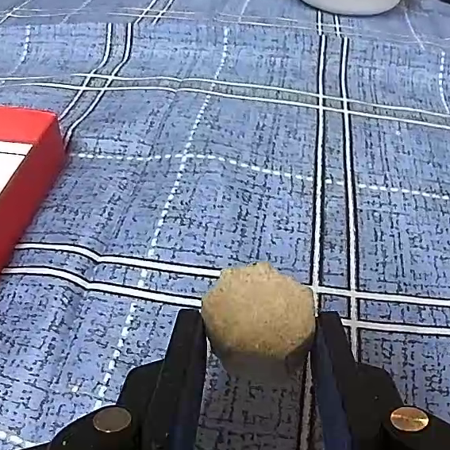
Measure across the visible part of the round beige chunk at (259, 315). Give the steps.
Real size ≈ 2.7 cm
Endpoints: (229, 372), (283, 273)
Size in pixels = √((283 - 229)² + (372 - 273)²) = 113 px
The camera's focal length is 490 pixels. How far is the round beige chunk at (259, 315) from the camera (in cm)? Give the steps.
Depth = focal length × real size / size in pixels = 490 × 2.7 / 113 = 11.7 cm
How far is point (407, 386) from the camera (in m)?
0.16
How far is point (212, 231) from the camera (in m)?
0.21
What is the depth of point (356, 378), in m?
0.09
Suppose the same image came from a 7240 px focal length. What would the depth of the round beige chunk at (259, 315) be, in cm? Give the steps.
Depth = focal length × real size / size in pixels = 7240 × 2.7 / 113 = 173.0 cm
